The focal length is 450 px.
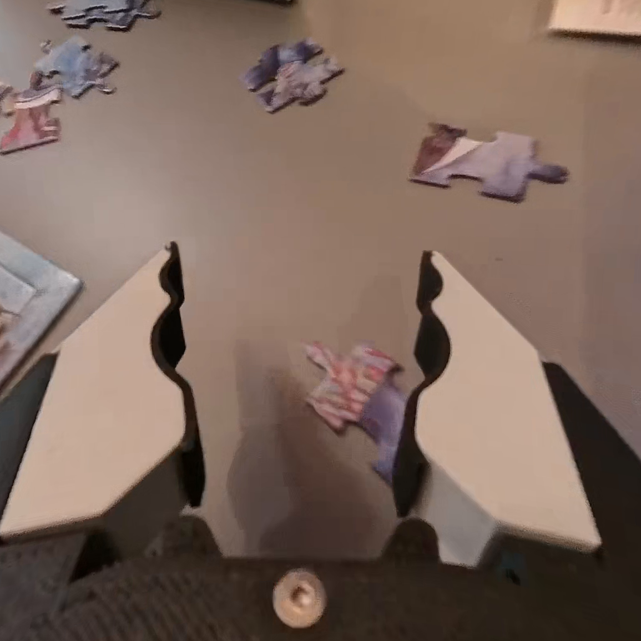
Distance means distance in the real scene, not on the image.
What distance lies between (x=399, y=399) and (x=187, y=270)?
0.105m

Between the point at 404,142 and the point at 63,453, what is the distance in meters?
0.188

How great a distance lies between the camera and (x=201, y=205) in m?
0.205

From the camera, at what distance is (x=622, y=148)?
19.0cm

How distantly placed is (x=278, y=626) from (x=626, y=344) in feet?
0.522

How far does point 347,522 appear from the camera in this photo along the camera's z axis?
15.2cm

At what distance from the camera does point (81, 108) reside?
0.785 feet

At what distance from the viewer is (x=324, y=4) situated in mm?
246

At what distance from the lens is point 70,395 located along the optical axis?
3.12 inches

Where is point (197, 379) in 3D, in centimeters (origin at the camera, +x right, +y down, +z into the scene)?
(-4.9, 2.2, 17.5)

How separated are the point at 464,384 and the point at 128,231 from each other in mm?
176

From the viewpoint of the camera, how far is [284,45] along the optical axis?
0.237m

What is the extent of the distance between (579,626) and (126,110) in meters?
0.272

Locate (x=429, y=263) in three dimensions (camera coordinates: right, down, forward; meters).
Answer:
(0.030, -0.016, 0.124)

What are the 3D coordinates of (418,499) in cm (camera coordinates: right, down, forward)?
(1.6, 3.0, 7.9)

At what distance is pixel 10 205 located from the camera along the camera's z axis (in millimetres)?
219

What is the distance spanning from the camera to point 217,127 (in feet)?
0.729
